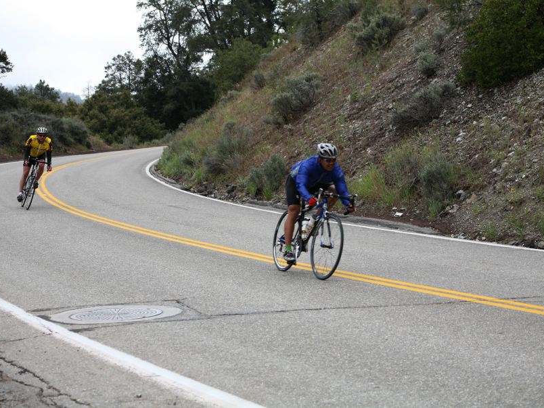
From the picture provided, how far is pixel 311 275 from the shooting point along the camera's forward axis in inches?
352

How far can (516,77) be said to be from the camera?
55.1 ft

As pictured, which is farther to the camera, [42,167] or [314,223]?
[42,167]

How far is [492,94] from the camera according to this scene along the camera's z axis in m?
16.9

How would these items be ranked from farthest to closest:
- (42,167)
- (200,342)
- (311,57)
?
(311,57)
(42,167)
(200,342)

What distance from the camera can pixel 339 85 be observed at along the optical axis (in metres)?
24.1

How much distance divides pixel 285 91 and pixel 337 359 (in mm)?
21103

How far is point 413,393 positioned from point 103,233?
30.9 ft

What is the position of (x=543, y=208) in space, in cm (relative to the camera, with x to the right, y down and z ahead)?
(495, 9, 1168)

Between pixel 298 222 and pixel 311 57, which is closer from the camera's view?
pixel 298 222

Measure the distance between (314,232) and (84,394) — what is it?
4671mm

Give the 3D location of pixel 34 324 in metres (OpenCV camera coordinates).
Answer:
(-2.38, 1.21, 6.50)

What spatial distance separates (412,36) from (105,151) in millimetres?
26953

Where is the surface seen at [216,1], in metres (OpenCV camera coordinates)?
(-5.18, -18.84, 59.85)

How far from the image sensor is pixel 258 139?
2393cm

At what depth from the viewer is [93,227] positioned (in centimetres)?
1365

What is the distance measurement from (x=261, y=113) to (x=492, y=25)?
12.2 meters

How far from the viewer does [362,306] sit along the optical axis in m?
7.02

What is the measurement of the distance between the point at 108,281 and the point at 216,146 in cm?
1532

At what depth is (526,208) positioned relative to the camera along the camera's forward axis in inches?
475

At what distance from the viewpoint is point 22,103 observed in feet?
176

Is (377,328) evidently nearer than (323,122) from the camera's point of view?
Yes

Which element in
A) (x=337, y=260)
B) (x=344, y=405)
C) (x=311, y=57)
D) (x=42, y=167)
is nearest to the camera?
(x=344, y=405)
